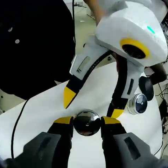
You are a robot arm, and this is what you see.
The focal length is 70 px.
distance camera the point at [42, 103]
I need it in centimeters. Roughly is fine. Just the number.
19

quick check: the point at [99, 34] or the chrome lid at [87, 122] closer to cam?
point at [99, 34]

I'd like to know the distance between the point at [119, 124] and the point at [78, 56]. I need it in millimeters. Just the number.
106

